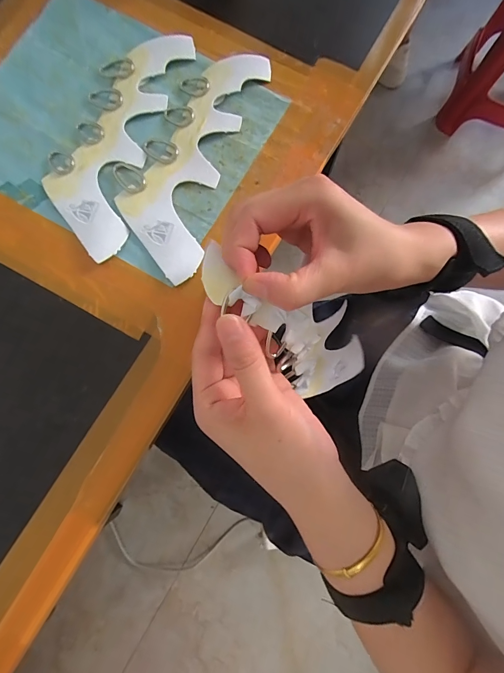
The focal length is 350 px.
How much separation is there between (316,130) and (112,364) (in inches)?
10.65

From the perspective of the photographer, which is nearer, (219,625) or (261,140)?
(261,140)

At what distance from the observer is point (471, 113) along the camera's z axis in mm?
1082

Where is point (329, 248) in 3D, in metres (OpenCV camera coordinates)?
(0.044, -0.050, 0.197)

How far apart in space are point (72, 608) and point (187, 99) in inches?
44.46

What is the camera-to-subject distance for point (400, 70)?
120.6 cm

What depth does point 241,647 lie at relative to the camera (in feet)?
2.90

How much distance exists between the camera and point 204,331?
0.691ft

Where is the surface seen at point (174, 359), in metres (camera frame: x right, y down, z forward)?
(-0.061, 0.018, 0.272)

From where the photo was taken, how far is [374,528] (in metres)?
0.22

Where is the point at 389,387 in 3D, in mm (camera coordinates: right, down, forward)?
(154, 57, 390)

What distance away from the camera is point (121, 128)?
303mm

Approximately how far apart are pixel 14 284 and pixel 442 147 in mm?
1344

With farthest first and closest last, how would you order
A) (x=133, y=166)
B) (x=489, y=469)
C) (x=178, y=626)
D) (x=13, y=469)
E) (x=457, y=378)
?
(x=178, y=626)
(x=457, y=378)
(x=133, y=166)
(x=13, y=469)
(x=489, y=469)

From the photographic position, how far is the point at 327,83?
31.7cm

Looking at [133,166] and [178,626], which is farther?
[178,626]

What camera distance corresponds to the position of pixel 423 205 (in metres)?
1.16

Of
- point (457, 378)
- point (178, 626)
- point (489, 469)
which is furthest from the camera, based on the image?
point (178, 626)

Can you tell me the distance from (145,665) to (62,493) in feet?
3.12

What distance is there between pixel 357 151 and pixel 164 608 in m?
1.43

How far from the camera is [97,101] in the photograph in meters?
0.31

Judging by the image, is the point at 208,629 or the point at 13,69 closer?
the point at 13,69

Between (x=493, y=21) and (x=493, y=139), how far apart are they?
38.7cm
